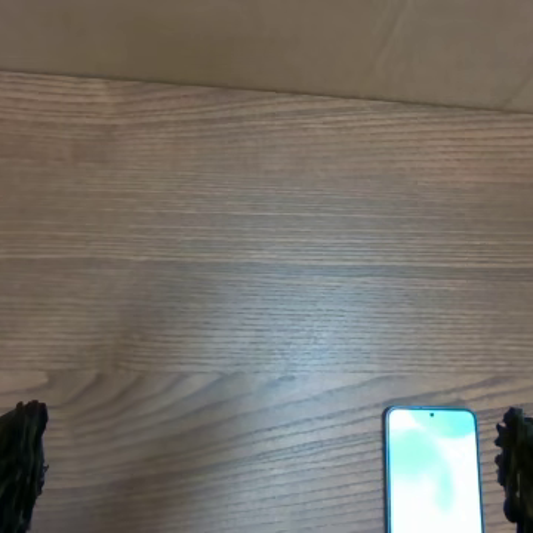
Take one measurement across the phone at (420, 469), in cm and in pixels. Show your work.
Real size ≈ 7.5 cm
Endpoints: (385, 471), (478, 468)
Size in the image = sqrt((478 - 385)^2 + (471 - 468)^2) = 93 px
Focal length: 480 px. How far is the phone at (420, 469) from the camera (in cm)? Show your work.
Distance from the camera = focal length * real size / size in the image = 480 * 7.5 / 93 = 38.7 cm
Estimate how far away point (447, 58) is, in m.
0.406
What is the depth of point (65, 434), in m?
0.352
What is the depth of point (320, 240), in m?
0.416
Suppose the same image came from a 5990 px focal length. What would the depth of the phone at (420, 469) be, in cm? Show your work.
Distance from the camera = focal length * real size / size in the image = 5990 * 7.5 / 93 = 483.1 cm
